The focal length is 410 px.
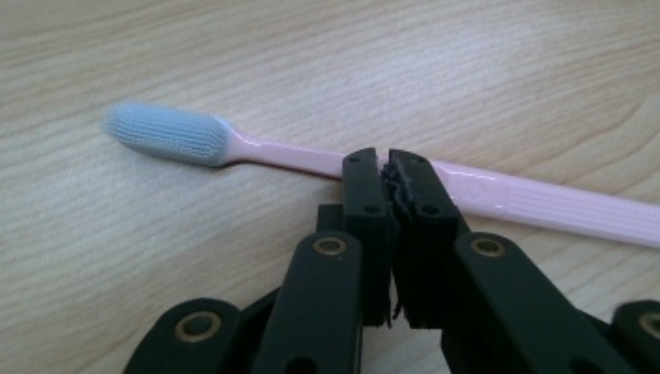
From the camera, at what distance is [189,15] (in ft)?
0.362

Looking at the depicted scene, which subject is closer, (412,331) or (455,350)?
(455,350)

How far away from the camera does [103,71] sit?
106 millimetres

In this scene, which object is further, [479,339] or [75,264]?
[75,264]

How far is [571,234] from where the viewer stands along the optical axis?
119 millimetres

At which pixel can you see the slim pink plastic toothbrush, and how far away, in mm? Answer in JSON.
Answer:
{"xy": [545, 201], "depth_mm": 117}

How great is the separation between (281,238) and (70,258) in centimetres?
5.1

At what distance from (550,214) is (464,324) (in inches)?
2.54

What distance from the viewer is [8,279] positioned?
0.097m

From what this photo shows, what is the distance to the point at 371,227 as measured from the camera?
75 mm

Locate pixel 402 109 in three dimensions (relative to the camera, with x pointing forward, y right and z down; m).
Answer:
(0.116, 0.021, -0.022)

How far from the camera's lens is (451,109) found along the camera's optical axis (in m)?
0.118

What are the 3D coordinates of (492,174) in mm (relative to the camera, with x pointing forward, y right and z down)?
(115, 47, -4)

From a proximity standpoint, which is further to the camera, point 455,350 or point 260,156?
point 260,156

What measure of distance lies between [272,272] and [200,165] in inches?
1.31

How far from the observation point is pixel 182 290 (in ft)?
0.335

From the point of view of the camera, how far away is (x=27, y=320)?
97mm

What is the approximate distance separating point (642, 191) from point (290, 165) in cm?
11.0
